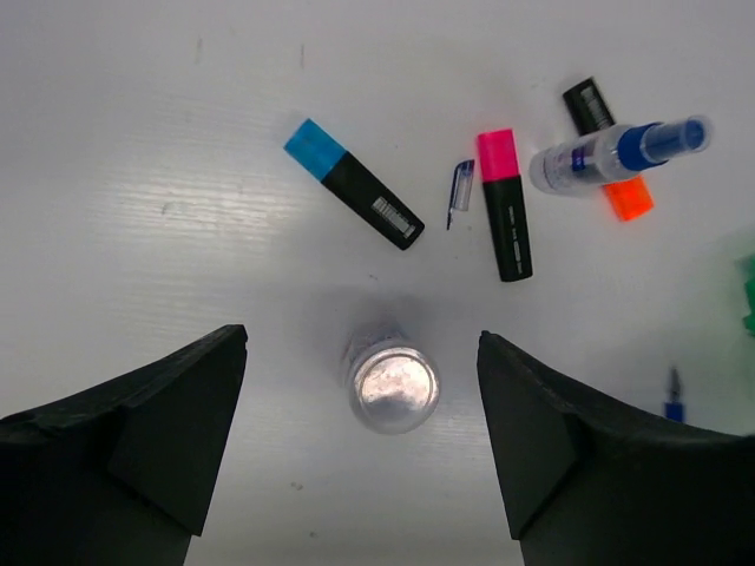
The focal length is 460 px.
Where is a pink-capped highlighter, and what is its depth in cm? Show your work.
Location: (501, 182)
Edges: (493, 132), (518, 280)
Apparent span = √((518 - 493)² + (280 - 132)²) = 150 px
Physical span ≈ 10.3 cm
Depth = focal length · physical span / apparent span = 460 · 10.3 / 150 = 31.6 cm
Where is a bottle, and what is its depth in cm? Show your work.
Location: (606, 156)
Edges: (612, 126), (630, 178)
Apparent span = √((630 - 612)² + (178 - 126)²) = 55 px
Physical span ≈ 3.0 cm
Depth = focal length · physical span / apparent span = 460 · 3.0 / 55 = 25.1 cm
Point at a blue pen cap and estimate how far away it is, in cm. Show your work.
Location: (310, 146)
Edges: (295, 132), (333, 166)
Apparent span = √((333 - 295)² + (166 - 132)²) = 51 px
Physical span ≈ 3.2 cm
Depth = focal length · physical span / apparent span = 460 · 3.2 / 51 = 28.9 cm
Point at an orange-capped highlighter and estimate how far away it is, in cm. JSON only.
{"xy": [630, 197], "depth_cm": 33.4}
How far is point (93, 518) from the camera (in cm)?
7.2
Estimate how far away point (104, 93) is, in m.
0.283
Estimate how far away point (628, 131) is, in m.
0.242
